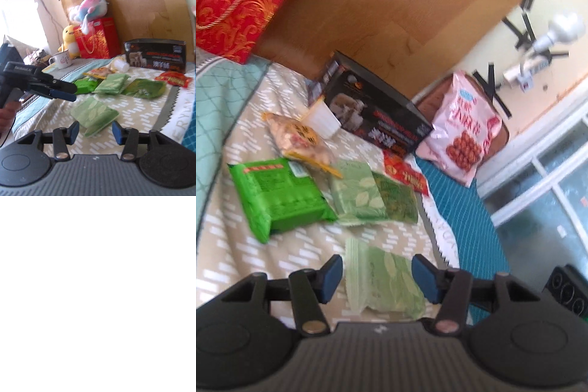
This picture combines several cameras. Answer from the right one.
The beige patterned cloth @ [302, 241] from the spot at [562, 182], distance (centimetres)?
72.0 centimetres
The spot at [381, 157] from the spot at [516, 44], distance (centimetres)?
49.0 centimetres
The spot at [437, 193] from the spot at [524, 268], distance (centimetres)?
43.9 centimetres
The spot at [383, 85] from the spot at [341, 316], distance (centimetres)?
39.2 centimetres
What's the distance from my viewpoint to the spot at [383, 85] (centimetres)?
39.5 centimetres
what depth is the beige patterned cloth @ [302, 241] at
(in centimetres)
16.1 centimetres
